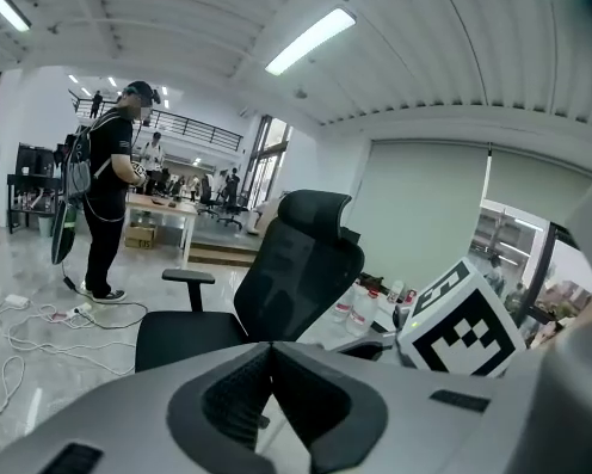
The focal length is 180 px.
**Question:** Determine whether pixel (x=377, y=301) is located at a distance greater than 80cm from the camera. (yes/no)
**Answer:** yes

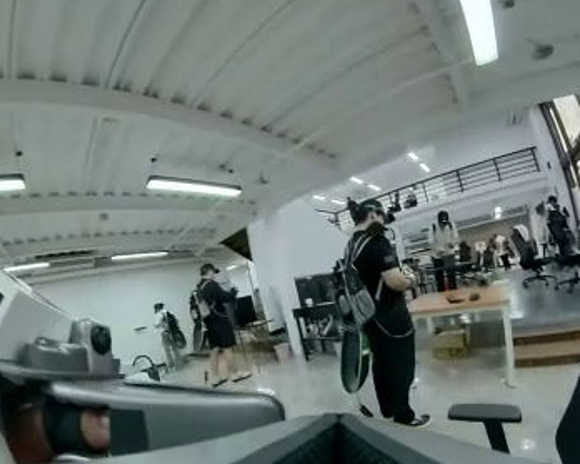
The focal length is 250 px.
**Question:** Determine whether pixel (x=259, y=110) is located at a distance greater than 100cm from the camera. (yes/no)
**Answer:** yes

